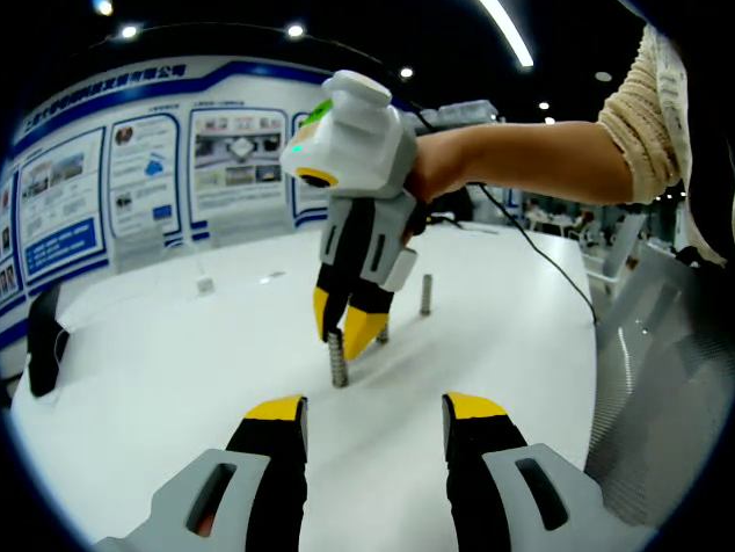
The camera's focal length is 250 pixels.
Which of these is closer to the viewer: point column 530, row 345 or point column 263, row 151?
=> Going with point column 530, row 345.
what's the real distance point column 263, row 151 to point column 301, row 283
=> ~200.0 centimetres
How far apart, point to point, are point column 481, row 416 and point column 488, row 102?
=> I get 276.1 centimetres.
